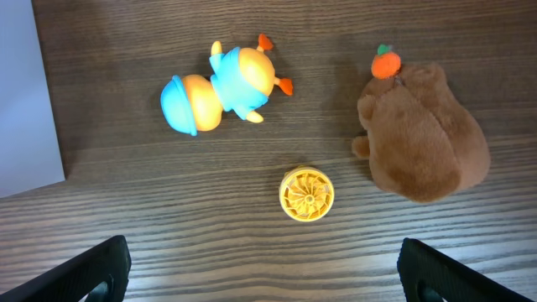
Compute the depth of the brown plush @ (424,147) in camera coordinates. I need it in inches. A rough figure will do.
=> About 7 in
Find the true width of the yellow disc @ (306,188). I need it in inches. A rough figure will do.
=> About 2 in
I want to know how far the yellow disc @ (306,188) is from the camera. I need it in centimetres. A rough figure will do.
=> About 25 cm
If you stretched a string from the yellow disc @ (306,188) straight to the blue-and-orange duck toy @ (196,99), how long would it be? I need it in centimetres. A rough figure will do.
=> About 12 cm
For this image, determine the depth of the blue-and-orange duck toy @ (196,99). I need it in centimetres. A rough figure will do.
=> About 23 cm
